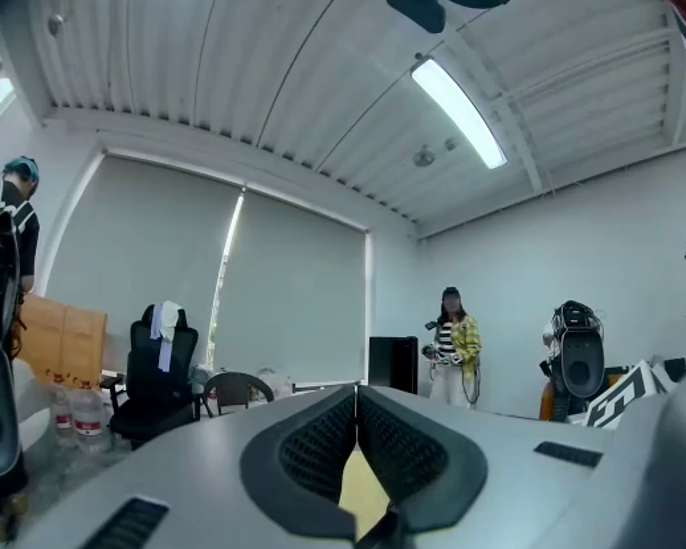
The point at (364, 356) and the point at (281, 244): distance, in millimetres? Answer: They're about 1991 mm apart.
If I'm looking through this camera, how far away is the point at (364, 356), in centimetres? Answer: I'd estimate 283.4 cm.
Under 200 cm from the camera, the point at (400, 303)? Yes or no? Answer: no
